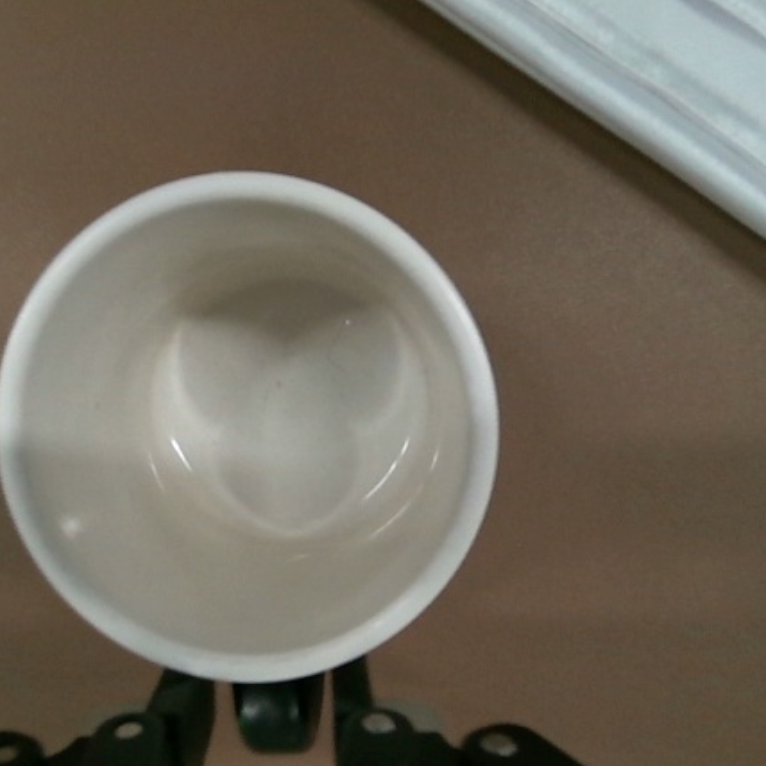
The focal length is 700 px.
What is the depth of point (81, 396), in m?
0.15
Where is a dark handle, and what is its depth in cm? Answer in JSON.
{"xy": [276, 713], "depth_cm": 14.0}
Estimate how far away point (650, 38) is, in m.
0.19
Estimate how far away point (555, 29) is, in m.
0.19
